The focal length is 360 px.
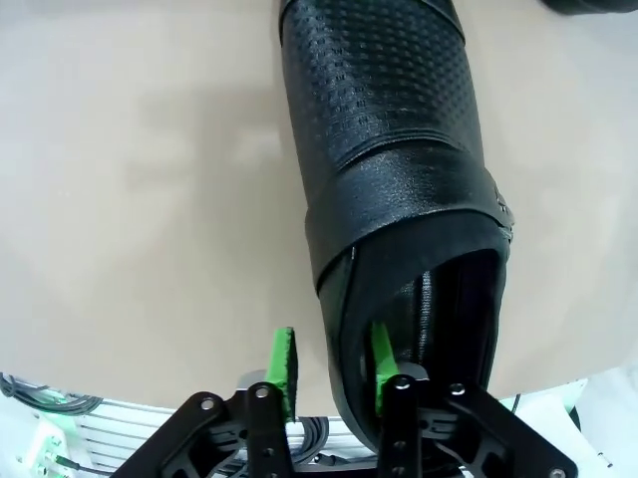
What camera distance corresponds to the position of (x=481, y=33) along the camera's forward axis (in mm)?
160

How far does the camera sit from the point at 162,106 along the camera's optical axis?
0.501 feet

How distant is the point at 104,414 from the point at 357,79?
0.488 metres

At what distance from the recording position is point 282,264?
0.619 feet

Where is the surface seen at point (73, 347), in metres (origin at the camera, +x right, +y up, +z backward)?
(-0.158, -0.067, -0.187)

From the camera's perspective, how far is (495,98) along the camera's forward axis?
0.174 m

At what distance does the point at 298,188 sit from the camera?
0.579 feet

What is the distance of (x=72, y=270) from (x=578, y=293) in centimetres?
35.4

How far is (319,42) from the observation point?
0.121 metres

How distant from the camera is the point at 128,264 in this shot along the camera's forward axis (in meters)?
0.176

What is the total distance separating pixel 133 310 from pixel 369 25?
18.6 centimetres

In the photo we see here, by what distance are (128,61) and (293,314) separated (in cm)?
16.1

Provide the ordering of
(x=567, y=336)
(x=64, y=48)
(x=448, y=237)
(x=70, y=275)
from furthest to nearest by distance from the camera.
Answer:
(x=567, y=336), (x=70, y=275), (x=64, y=48), (x=448, y=237)

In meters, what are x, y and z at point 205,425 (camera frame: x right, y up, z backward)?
(-0.032, -0.052, -0.089)

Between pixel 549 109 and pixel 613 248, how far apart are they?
0.461 ft

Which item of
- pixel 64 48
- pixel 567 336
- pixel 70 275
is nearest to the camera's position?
pixel 64 48

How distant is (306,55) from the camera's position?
4.93 inches

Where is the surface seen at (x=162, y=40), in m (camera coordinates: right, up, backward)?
(-0.075, 0.097, -0.142)

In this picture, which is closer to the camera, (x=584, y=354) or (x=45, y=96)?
(x=45, y=96)

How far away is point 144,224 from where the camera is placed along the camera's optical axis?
0.170 metres

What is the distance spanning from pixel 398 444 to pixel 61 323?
207 mm

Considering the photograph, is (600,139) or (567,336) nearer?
(600,139)

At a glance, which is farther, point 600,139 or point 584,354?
point 584,354
